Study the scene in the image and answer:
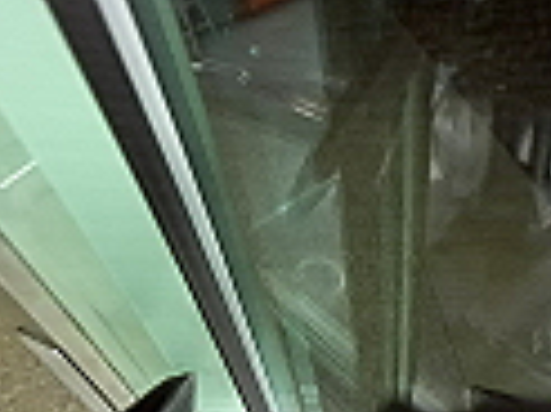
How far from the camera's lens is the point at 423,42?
207 millimetres

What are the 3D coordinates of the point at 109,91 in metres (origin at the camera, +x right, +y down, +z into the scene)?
(-0.076, -0.053, 0.188)

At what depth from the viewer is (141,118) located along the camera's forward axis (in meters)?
0.207

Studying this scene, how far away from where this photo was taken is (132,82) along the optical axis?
0.191 meters

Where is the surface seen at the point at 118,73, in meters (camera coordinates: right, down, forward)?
(-0.071, -0.060, 0.184)

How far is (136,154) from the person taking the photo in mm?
218

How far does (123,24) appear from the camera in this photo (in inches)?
6.92

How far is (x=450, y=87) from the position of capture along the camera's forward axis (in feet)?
0.742

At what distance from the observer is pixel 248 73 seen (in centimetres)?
22.9

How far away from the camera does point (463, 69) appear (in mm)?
216

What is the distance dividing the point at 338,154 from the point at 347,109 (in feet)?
0.123

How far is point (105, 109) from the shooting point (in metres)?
0.193

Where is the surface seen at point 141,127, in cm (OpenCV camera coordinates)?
(-6.9, -4.1, 21.0)
